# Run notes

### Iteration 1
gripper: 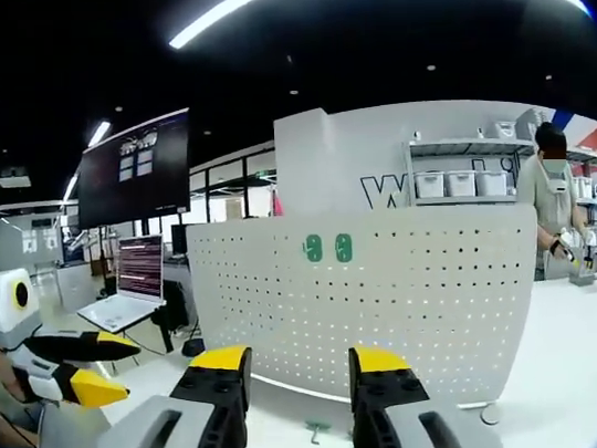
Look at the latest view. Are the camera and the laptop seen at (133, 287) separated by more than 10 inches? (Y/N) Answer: Y

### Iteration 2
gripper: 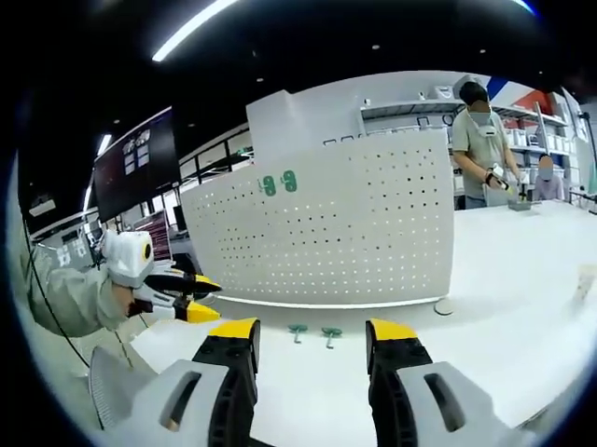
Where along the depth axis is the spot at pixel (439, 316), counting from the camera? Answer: about 12.7 inches

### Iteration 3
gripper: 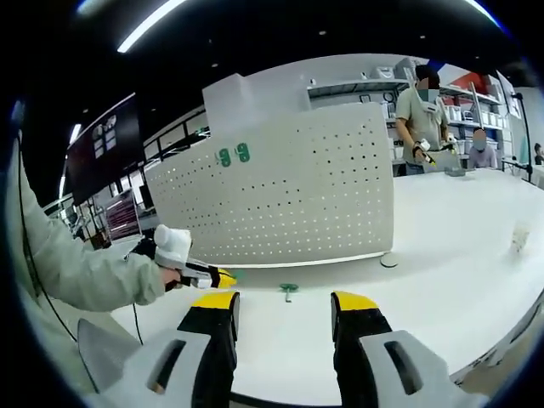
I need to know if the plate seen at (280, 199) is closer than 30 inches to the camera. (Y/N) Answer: Y
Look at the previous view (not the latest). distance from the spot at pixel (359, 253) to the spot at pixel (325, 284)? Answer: about 4.4 inches
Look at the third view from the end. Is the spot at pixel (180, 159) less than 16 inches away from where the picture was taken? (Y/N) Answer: N

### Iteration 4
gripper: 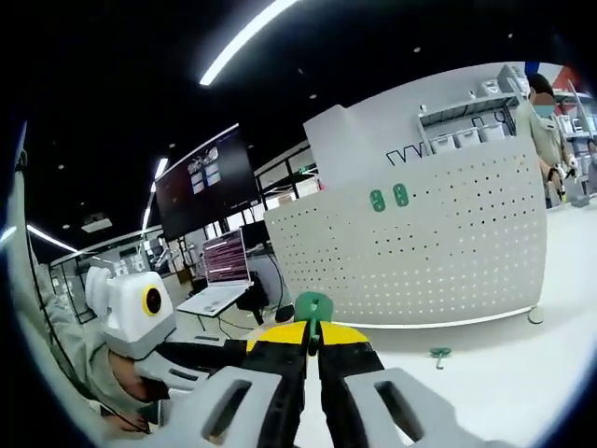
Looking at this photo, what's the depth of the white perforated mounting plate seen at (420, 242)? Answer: about 13.6 inches
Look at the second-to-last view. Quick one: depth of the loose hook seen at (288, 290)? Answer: about 14.8 inches
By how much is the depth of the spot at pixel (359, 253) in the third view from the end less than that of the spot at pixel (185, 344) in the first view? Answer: 6.7 inches
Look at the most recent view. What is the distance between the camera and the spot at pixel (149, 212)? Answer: about 145.1 inches
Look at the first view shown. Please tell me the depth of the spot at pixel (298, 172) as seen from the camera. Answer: about 117.5 inches
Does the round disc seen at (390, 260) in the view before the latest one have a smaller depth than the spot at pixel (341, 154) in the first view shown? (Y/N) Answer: Y
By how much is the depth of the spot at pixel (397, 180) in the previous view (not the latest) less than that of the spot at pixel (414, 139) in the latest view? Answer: 51.9 inches
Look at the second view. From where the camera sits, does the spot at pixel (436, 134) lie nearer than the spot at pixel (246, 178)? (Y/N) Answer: Y
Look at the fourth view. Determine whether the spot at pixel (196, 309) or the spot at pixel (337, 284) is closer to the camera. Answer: the spot at pixel (337, 284)
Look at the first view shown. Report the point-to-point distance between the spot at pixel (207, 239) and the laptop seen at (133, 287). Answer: about 21.2 inches
